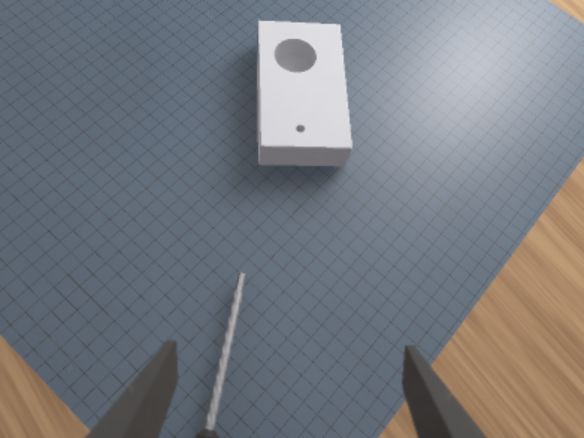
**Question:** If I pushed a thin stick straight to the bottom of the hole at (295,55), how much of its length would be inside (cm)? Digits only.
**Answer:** 1.4

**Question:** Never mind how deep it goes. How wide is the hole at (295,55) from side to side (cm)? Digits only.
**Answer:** 2.5

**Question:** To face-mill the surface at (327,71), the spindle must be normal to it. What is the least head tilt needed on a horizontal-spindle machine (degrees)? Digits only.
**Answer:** 90

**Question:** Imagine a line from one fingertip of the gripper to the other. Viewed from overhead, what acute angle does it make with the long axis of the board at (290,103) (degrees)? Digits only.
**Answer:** 87

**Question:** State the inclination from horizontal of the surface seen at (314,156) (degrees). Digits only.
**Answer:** 90

